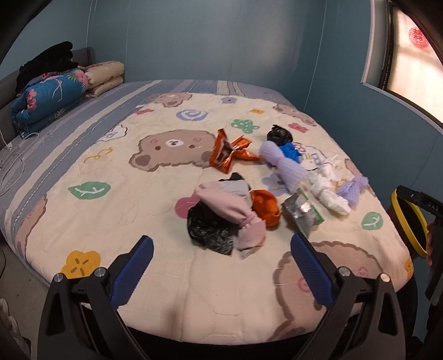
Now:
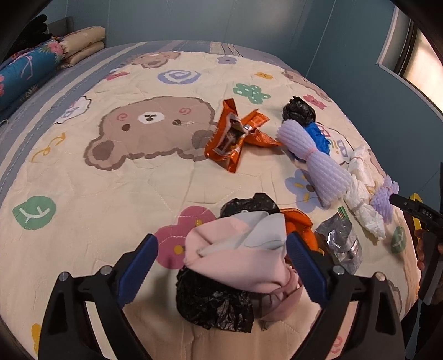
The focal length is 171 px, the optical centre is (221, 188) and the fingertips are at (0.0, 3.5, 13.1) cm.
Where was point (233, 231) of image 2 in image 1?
[217, 185]
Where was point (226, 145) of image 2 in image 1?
[222, 158]
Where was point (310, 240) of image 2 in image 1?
[272, 204]
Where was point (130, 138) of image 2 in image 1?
[161, 154]
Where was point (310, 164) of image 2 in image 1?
[278, 167]
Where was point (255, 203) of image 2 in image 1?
[233, 179]
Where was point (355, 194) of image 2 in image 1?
[317, 185]
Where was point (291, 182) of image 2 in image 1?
[267, 180]
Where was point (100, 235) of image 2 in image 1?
[142, 202]
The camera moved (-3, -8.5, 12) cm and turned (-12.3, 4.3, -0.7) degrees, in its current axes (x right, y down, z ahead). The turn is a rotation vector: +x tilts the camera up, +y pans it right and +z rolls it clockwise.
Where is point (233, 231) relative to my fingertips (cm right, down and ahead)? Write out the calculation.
Match in image 1: (217, 185)
Lens distortion: small
Without the rotation = (217, 185) rotated by (12.3, -4.3, 0.7) degrees = (204, 147)
Parallax in y = 147 - 231 = -84 px
Pixels from centre = 147 - 188 = -41 px
Depth = (focal length × move down - pixels from centre × move ahead) / parallax = (171 × (-8.5) - (-41) × 12) / (-84) = (-1453.5 - (-492)) / (-84) = -961.5 / (-84) = 11.4 cm
Right of the camera = (x - centre x) × depth / focal length = (233 - 221) × 11.4 / 171 = 0.8 cm
Down from the camera = (y - centre y) × depth / focal length = (231 - 188) × 11.4 / 171 = 2.9 cm
From the fingertips = (right, down, depth) - fingertips = (0.8, 2.9, 11.4) - (0.0, 3.5, 13.1) = (0.8, -0.6, -1.7) cm
If I closed now, would that point be between the fingertips? yes
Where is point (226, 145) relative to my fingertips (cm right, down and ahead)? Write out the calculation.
Match in image 1: (222, 158)
Lens distortion: small
Without the rotation = (222, 158) rotated by (12.3, -4.3, 0.7) degrees = (209, 118)
Parallax in y = 118 - 145 = -27 px
Pixels from centre = 118 - 188 = -70 px
Depth = (focal length × move down - pixels from centre × move ahead) / parallax = (171 × (-8.5) - (-70) × 12) / (-27) = (-1453.5 - (-840)) / (-27) = -613.5 / (-27) = 22.7 cm
Right of the camera = (x - centre x) × depth / focal length = (226 - 221) × 22.7 / 171 = 0.7 cm
Down from the camera = (y - centre y) × depth / focal length = (145 - 188) × 22.7 / 171 = -5.7 cm
From the fingertips = (right, down, depth) - fingertips = (0.7, -5.7, 22.7) - (0.0, 3.5, 13.1) = (0.7, -9.2, 9.6) cm
If I closed now, would that point be between the fingertips? no
